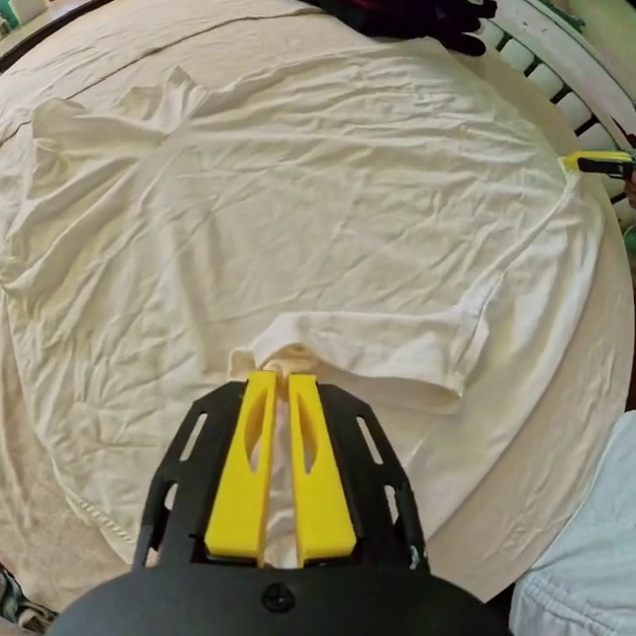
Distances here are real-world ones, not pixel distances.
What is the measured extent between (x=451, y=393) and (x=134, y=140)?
32.4 centimetres

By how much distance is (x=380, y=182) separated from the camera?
0.738 ft

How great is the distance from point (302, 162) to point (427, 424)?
21.9 cm

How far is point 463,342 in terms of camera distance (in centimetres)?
20.4

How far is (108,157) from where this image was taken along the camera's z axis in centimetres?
17.9

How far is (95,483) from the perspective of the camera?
0.12 meters

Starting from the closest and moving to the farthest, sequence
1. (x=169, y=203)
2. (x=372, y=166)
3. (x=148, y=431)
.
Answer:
(x=148, y=431) < (x=169, y=203) < (x=372, y=166)

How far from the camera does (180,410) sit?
0.15 metres

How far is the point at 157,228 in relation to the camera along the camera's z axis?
0.18 meters

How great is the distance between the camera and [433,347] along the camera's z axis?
0.20m

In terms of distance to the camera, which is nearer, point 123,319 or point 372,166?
point 123,319

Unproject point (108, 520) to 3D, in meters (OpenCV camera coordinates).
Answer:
(-0.128, 0.119, 0.112)

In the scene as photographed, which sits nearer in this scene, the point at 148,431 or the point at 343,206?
the point at 148,431

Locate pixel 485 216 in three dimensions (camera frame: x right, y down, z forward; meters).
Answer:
(0.159, -0.102, 0.243)

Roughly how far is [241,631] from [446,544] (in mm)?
224

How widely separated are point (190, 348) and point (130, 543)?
0.436 ft

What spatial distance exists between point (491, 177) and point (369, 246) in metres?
0.19

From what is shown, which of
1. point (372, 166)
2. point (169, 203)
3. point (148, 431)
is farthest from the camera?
point (372, 166)

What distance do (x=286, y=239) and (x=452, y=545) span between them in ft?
0.90

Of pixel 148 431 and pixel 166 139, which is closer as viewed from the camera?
pixel 148 431

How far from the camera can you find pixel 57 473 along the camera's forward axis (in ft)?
0.37

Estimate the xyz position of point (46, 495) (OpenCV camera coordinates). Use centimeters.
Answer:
(-20.0, 12.0, 11.5)

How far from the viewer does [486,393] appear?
0.20m
